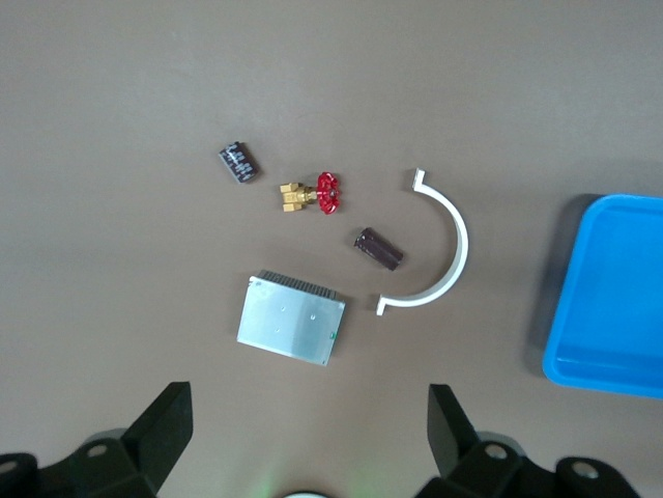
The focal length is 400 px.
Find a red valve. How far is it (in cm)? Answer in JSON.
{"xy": [327, 191], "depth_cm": 48.8}
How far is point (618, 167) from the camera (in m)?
0.493
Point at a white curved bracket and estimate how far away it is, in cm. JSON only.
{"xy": [448, 280], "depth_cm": 52.4}
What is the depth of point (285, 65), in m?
0.491
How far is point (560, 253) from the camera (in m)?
0.527
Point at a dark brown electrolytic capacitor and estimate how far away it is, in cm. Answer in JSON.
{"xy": [378, 248], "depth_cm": 52.3}
